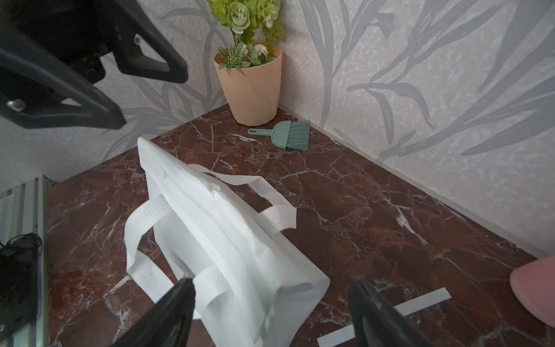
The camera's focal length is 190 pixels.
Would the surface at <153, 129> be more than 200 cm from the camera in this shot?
No

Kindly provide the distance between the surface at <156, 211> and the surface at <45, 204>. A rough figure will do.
54 cm

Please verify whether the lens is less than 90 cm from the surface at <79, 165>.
Yes

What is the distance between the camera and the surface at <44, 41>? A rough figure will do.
13 cm

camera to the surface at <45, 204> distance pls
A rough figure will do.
50 cm

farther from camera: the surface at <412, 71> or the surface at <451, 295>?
The surface at <412, 71>

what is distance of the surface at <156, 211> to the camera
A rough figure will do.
21 cm

